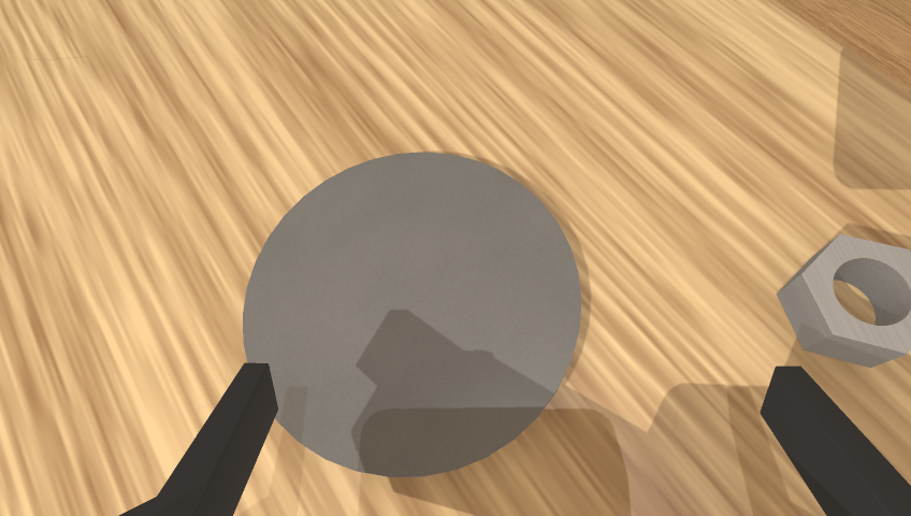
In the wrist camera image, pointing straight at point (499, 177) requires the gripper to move up.
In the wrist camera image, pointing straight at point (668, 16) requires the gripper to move up.
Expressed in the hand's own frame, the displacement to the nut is 71 mm to the right, 5 mm up and 17 mm forward.
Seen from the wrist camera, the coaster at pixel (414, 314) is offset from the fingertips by 24 mm to the left.
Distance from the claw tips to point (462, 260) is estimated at 46 mm.
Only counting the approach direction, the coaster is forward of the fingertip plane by 33 mm.
